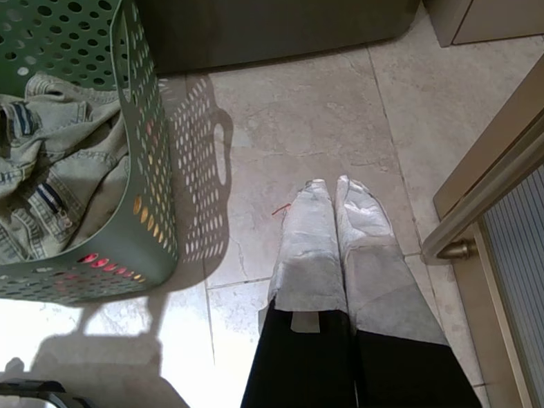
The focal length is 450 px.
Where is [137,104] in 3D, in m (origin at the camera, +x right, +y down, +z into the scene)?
(-0.142, -0.105, 0.481)

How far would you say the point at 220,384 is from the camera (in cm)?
62.2

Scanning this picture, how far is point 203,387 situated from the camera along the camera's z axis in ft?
2.037

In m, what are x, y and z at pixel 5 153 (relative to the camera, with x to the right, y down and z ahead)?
(-0.330, -0.063, 0.572)

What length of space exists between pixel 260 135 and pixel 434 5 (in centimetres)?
40.1

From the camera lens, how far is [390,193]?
28.15 inches

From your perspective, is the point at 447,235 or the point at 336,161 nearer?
the point at 447,235

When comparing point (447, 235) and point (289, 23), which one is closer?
point (447, 235)

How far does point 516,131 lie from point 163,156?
0.421 m

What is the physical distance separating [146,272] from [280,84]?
421mm

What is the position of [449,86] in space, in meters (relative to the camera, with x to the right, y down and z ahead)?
(0.318, -0.211, 0.782)

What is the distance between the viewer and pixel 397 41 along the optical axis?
0.818 metres

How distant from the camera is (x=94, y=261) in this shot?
0.419 meters

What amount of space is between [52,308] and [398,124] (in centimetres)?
61.9

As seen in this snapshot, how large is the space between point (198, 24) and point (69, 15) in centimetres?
18.0

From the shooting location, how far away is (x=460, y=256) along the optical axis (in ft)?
1.968

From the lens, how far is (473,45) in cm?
80.9

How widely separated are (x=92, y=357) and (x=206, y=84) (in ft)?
1.570

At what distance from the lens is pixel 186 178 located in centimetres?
73.8

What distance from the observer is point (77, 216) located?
606 mm
